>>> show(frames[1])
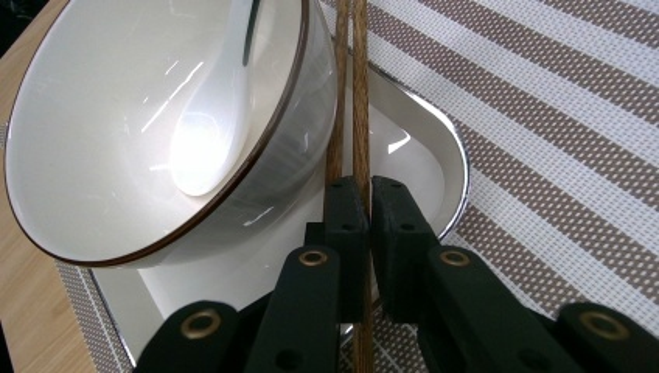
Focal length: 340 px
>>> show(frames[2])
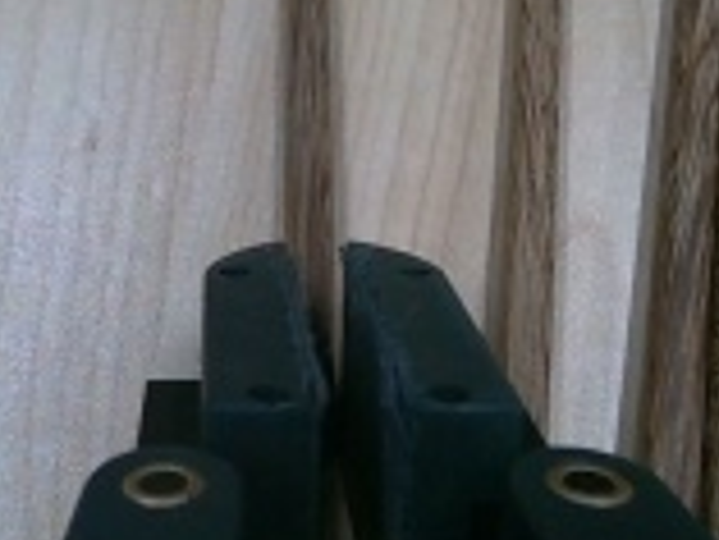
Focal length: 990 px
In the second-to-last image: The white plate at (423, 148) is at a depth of 0.132 m.
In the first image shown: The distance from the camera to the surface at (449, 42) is 0.142 m.
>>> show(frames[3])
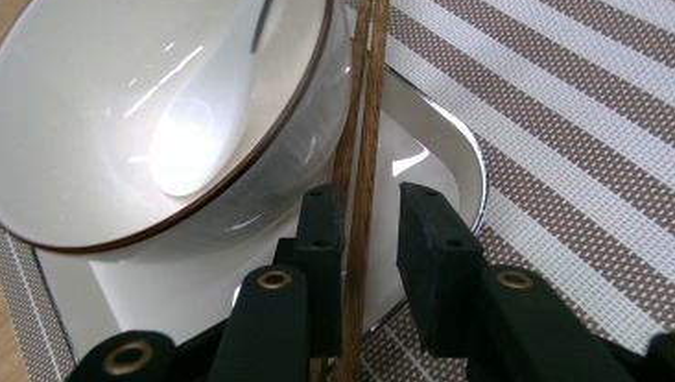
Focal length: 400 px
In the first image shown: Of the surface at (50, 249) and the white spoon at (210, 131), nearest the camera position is the surface at (50, 249).
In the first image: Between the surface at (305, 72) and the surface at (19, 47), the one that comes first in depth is the surface at (305, 72).
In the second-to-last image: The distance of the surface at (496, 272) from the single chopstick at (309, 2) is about 0.044 m.
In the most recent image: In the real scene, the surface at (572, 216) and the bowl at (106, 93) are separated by 0.166 m, point to point.
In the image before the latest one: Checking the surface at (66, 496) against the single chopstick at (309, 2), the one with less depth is the surface at (66, 496).
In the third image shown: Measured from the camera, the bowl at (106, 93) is 0.143 m away.
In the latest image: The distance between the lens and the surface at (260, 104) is 0.130 m.
